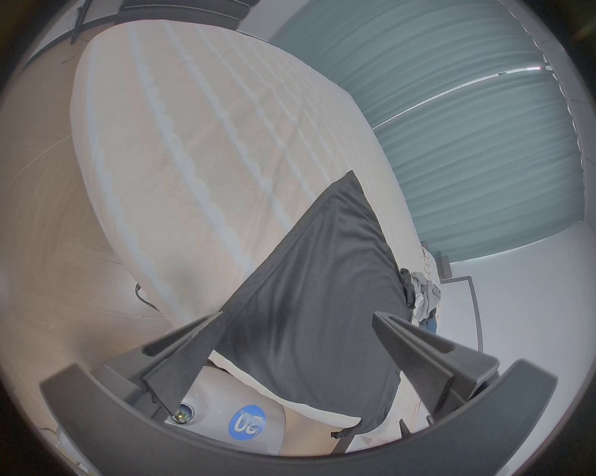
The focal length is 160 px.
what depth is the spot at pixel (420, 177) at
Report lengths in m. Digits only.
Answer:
1.125
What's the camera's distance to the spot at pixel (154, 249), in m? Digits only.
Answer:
0.104
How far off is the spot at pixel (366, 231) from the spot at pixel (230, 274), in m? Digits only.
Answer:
0.313
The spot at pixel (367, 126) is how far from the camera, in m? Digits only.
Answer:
0.927
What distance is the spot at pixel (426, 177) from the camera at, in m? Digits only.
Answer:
1.093
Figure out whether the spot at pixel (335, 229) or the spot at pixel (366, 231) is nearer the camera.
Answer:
spot at pixel (335, 229)
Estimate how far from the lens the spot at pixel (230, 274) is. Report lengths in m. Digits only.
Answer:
0.142
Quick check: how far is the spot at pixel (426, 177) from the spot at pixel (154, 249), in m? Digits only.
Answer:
1.659
